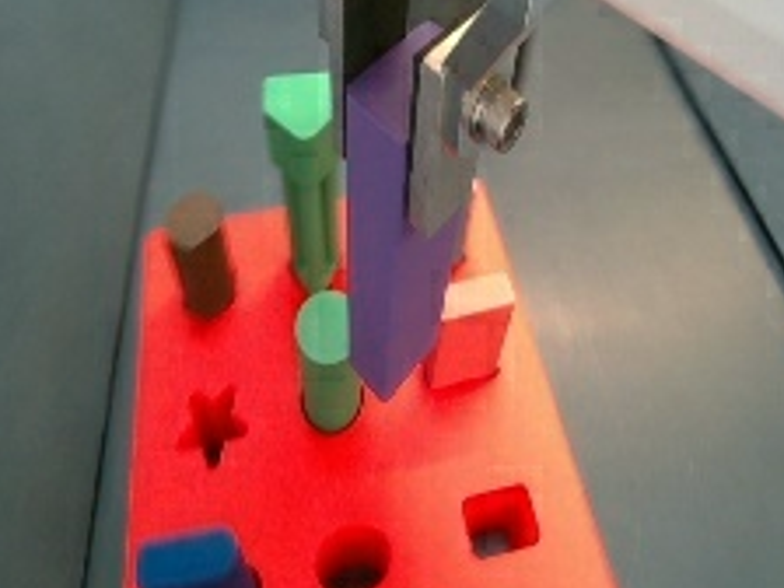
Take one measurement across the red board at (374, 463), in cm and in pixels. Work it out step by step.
True size: about 23.0 cm
Opposite edges: (134, 463), (572, 463)
Size in pixels = 572 - 134 = 438 px
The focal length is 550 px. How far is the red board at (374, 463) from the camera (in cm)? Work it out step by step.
Distance = focal length * true size / size in pixels = 550 * 23.0 / 438 = 28.9 cm
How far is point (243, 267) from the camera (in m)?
0.349
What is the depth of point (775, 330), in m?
0.389
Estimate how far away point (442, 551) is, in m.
0.268
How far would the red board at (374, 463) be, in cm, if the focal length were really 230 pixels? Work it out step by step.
Distance = focal length * true size / size in pixels = 230 * 23.0 / 438 = 12.1 cm
